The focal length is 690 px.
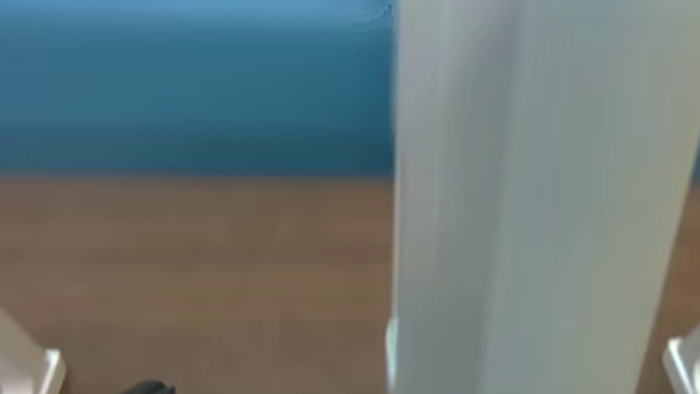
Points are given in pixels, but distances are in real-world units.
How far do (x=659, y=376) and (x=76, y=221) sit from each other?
11.90 inches

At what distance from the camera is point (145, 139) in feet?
0.281

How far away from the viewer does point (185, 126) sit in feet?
0.278

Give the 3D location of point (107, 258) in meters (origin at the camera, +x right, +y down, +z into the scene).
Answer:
(-0.118, 0.030, 0.361)

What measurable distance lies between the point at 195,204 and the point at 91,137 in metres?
0.309

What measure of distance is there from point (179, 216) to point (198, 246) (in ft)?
0.082

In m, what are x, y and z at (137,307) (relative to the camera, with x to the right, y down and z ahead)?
(-0.097, 0.051, 0.339)

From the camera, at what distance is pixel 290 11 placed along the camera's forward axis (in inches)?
3.12

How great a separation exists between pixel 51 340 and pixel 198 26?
0.283 meters

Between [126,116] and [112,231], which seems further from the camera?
[112,231]

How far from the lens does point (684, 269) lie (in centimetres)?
35.0

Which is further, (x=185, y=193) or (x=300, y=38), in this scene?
(x=185, y=193)

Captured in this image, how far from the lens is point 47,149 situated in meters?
0.087

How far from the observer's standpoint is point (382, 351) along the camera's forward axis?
0.318 m

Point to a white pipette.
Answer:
(566, 133)

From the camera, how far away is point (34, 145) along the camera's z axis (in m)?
0.086

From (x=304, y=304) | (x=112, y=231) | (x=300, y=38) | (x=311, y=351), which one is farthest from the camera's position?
(x=112, y=231)

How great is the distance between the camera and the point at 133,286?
0.348m
